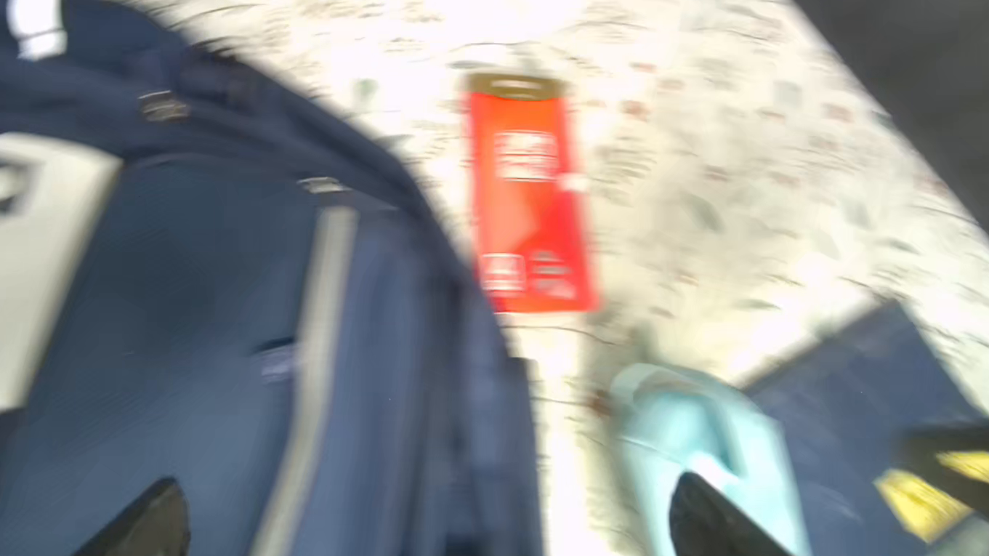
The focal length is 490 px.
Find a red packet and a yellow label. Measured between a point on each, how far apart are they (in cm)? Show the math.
Red packet: at (528, 184), depth ≈ 33.9 cm
Yellow label: at (926, 509), depth ≈ 32.5 cm
Difference in the image plane ≈ 33.2 cm
Depth difference = 33.9 - 32.5 = 1.4 cm
Straight-line distance = √(difference in the image plane² + depth difference²) = √(33.2² + 1.4²) = 33.2 cm
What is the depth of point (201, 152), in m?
0.245
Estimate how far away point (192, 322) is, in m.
0.216
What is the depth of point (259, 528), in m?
0.205
